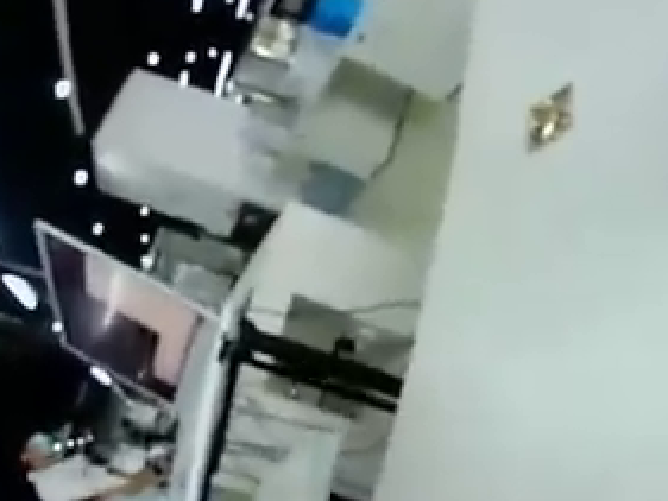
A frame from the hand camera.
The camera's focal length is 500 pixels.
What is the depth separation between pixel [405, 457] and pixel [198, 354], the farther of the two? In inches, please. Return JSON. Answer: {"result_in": 4.7}
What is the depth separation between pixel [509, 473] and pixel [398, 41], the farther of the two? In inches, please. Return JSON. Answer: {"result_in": 93.2}
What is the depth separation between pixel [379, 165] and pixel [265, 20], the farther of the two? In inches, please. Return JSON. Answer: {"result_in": 54.0}
